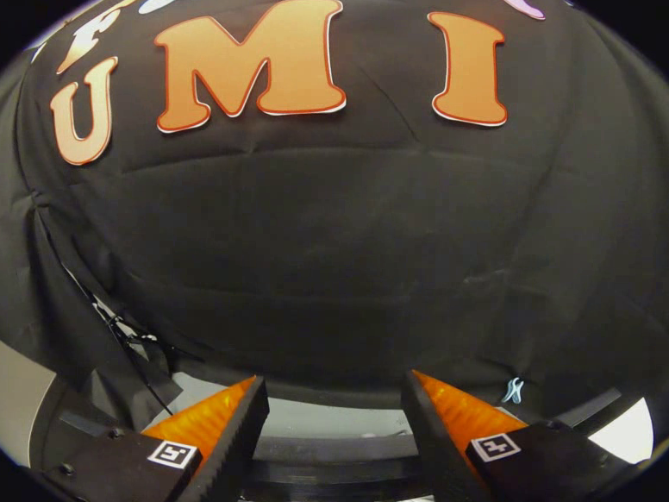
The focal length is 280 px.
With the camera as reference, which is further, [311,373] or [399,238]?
[311,373]

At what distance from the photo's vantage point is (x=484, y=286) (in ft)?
2.177

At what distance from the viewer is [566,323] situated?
65.1 centimetres

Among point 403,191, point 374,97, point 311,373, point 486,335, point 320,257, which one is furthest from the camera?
point 311,373

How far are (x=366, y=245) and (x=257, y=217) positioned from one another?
248 mm

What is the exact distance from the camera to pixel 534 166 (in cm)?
48.9

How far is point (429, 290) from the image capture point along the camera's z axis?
67.2 cm

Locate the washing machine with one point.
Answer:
(338, 477)

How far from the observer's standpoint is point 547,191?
513 mm

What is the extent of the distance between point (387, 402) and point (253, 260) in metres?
0.889

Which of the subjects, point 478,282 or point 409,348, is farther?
point 409,348

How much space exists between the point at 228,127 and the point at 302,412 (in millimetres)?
1293

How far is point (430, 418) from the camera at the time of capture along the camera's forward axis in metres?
0.092

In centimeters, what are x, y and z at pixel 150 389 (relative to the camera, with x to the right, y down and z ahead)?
(-85.4, 70.8, 94.2)

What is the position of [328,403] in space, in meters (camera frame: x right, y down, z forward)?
(-0.023, 0.757, 1.065)

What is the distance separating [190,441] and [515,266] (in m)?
0.768

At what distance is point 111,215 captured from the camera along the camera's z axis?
2.046ft

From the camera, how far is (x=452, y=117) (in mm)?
459
